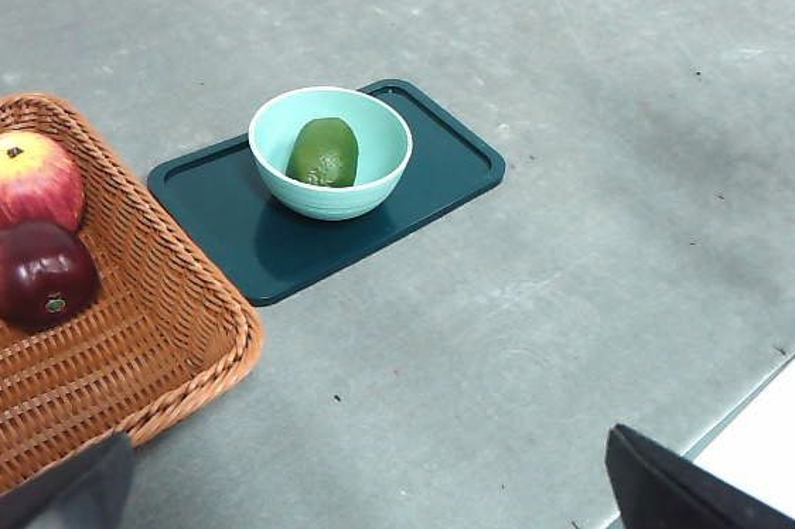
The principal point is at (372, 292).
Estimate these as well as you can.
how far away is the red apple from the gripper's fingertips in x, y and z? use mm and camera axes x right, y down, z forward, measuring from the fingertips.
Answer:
[-214, -98, 271]
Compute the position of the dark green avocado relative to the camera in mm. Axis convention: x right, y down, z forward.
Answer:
[-37, -105, 474]
